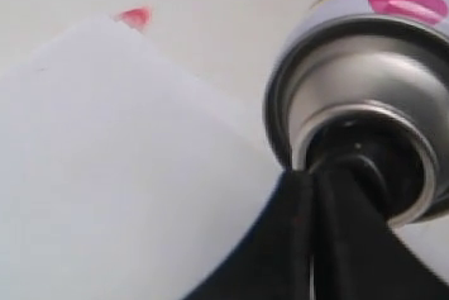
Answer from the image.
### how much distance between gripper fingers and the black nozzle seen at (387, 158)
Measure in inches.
0.8 inches.

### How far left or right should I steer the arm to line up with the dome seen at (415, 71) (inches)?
Right: 0.8 inches.

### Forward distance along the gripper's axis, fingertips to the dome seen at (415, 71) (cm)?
2.1 centimeters.

